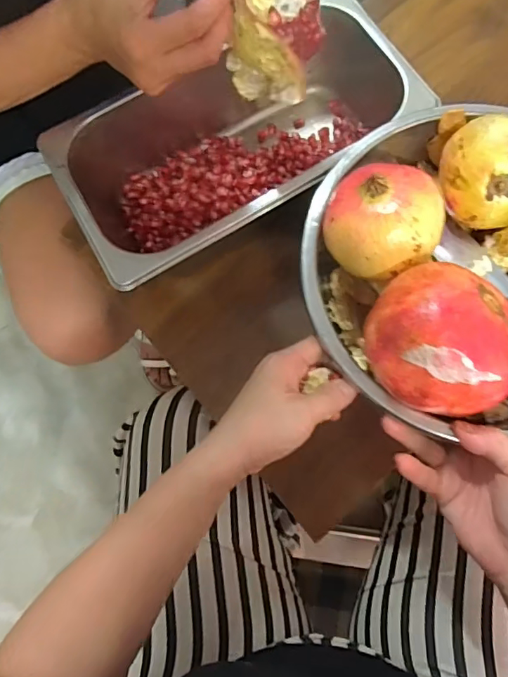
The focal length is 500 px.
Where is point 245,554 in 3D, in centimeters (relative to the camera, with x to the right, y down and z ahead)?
(-0.6, 19.9, 48.1)

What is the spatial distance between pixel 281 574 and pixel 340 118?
18.62 inches

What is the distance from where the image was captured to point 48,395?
963mm

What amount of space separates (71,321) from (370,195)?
1.170 feet

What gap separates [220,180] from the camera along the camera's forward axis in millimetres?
501

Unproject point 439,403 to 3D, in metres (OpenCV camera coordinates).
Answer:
(0.120, 0.041, 0.317)

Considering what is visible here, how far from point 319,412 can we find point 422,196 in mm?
170

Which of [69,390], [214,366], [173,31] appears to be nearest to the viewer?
[173,31]

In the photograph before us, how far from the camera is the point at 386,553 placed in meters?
0.491

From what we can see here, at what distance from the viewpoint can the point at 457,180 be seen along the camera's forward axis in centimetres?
37.0

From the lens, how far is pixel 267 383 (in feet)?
1.129

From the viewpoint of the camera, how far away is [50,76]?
1.267ft

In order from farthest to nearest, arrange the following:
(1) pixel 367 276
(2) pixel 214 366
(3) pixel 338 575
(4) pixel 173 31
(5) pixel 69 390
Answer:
(5) pixel 69 390 > (3) pixel 338 575 > (2) pixel 214 366 > (1) pixel 367 276 > (4) pixel 173 31

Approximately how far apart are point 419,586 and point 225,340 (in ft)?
0.919

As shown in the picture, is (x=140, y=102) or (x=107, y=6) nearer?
(x=107, y=6)

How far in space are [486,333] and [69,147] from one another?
0.369m

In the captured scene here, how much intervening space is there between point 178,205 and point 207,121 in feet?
0.374

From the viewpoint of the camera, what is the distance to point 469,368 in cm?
29.6

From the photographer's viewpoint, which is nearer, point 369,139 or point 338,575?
point 369,139

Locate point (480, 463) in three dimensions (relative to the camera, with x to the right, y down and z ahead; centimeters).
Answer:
(16.0, 8.7, 34.9)

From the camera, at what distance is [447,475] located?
1.167 feet

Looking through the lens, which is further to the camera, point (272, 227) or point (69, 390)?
point (69, 390)

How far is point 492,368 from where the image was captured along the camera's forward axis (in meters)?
0.300
